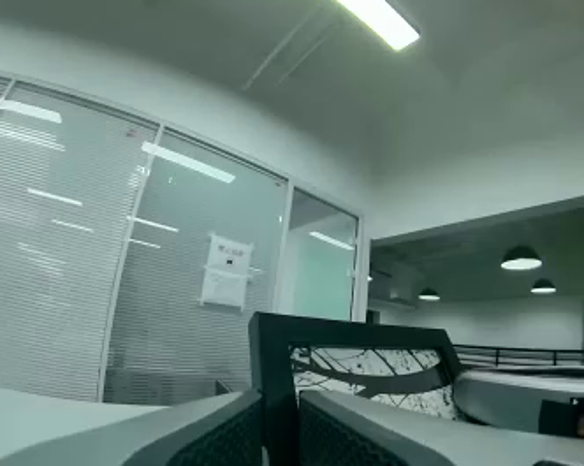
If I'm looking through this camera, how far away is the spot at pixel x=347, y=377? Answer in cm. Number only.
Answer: 12.4
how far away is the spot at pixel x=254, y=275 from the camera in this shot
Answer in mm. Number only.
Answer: 2034
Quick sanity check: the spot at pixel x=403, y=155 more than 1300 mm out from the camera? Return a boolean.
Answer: True
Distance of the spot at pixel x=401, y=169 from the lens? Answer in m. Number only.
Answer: 2.935
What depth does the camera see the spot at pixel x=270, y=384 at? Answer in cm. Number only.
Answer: 10.6
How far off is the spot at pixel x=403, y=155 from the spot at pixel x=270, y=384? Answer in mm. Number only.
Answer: 3290
